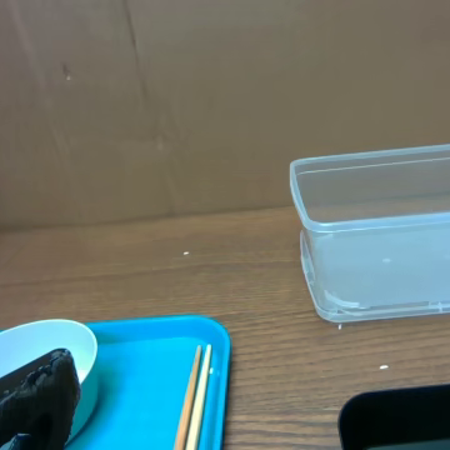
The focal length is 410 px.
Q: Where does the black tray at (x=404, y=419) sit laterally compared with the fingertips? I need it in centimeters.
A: 9 right
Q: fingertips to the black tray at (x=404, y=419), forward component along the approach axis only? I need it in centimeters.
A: 11
